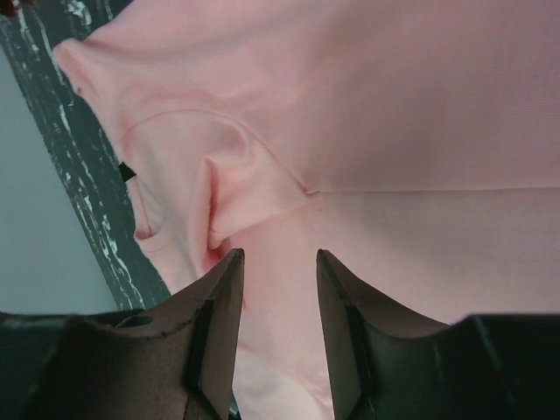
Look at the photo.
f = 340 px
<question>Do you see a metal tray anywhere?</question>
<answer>No</answer>
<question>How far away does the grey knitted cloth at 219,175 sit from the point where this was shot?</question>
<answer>I don't see a grey knitted cloth.</answer>
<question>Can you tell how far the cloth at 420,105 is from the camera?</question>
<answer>The camera is 0.123 metres from the cloth at 420,105.</answer>
